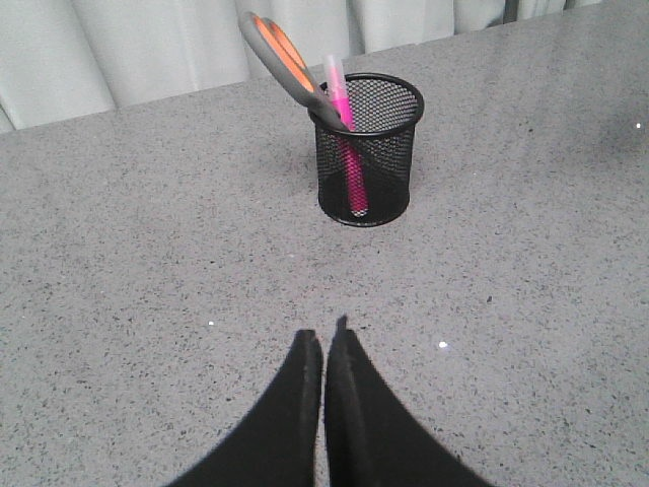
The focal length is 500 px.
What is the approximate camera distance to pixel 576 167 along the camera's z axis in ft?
1.53

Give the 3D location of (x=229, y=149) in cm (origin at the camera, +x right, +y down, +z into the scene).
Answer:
(-9.6, -7.4, 50.2)

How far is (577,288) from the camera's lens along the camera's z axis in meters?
0.37

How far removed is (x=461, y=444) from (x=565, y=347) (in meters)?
0.10

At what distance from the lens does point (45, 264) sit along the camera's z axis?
15.68 inches

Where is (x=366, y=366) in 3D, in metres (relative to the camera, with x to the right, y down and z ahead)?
(0.008, 0.027, 0.093)

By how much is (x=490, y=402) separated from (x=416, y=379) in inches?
1.79

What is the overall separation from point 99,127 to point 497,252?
41.8cm

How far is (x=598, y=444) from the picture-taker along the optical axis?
0.947 feet

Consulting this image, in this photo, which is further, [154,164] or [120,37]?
[120,37]

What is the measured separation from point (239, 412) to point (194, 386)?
0.04 m

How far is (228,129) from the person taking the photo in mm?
527

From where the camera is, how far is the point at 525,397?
1.016 ft

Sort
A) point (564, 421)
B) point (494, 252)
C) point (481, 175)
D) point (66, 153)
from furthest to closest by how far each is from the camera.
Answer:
point (66, 153)
point (481, 175)
point (494, 252)
point (564, 421)

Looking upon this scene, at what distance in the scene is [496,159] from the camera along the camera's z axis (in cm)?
47.9

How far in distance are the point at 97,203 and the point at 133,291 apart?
0.12 metres

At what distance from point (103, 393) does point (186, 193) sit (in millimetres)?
193

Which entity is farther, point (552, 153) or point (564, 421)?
point (552, 153)

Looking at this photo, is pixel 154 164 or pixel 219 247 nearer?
pixel 219 247

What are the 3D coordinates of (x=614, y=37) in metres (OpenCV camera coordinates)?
(0.373, -0.240, 0.652)

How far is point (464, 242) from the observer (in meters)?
0.40

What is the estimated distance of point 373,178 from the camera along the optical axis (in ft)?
1.26

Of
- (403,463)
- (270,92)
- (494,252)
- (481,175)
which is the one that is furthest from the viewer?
(270,92)
